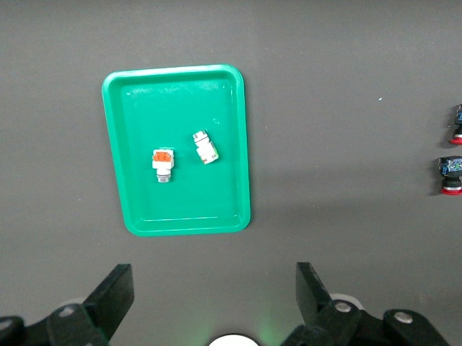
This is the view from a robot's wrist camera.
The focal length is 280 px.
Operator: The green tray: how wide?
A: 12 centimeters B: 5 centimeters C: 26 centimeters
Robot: C
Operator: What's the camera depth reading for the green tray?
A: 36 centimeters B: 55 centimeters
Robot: B
